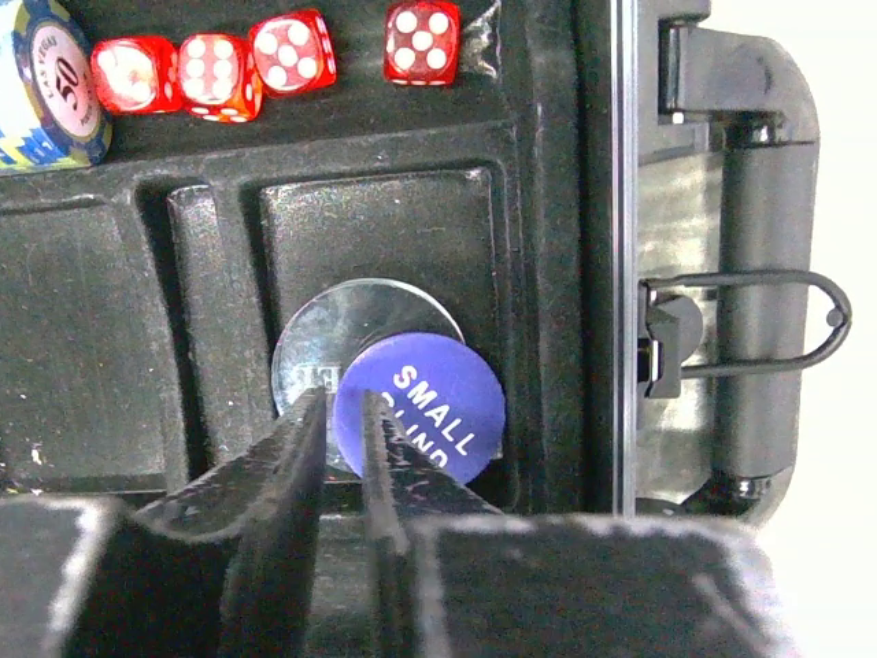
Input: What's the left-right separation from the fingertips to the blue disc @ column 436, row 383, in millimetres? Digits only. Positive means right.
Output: 23
